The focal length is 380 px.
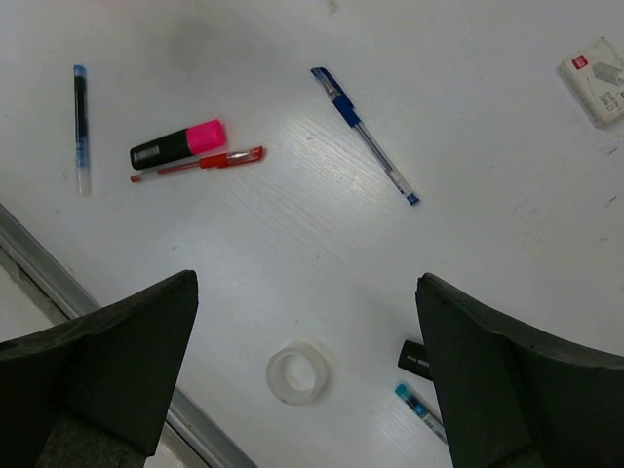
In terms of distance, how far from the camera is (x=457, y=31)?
310 millimetres

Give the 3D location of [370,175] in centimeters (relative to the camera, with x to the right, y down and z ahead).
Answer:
(4.3, -4.8, 33.0)

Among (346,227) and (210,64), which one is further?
(210,64)

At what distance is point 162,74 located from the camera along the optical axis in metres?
0.388

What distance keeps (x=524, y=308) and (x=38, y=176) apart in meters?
0.519

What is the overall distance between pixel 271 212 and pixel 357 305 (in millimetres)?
115

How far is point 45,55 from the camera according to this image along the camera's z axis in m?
0.432

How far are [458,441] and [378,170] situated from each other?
0.822ft

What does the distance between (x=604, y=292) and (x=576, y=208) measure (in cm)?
6.5

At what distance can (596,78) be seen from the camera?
0.887ft

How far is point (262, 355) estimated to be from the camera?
1.179 ft

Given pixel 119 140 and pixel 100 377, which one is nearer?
pixel 100 377

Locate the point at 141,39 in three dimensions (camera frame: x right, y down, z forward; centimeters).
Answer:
(-18.7, -20.0, 39.6)

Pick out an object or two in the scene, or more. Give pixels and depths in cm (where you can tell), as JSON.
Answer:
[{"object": "white eraser", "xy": [597, 66], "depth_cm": 27.0}, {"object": "clear tape ring", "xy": [299, 372]}]

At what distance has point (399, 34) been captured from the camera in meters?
0.323

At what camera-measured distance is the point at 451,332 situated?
0.108 metres

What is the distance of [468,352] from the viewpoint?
0.314ft
